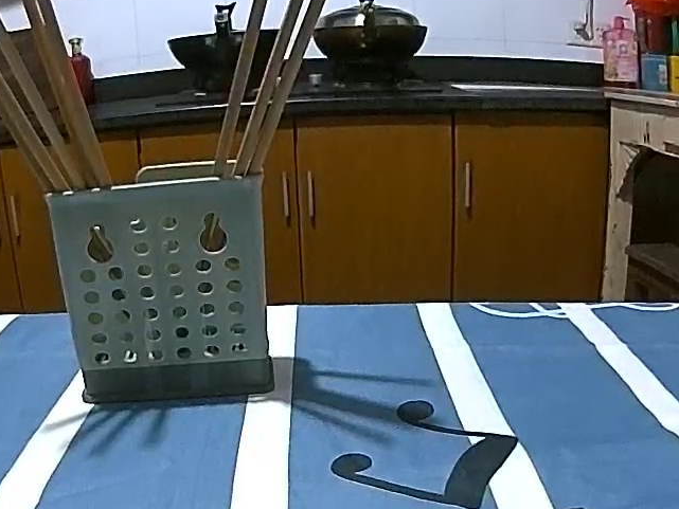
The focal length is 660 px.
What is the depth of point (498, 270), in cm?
159.1
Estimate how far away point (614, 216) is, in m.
1.423
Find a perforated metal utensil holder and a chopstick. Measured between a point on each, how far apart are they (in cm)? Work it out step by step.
Perforated metal utensil holder: pixel (164, 269), depth ≈ 39.5 cm
Chopstick: pixel (47, 168), depth ≈ 36.2 cm
Difference across the image ≈ 8.9 cm
Depth difference = 39.5 - 36.2 = 3.3 cm
Distance = sqrt(difference across the image^2 + depth difference^2) = sqrt(8.9^2 + 3.3^2) = 9.5 cm
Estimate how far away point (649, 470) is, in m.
0.314
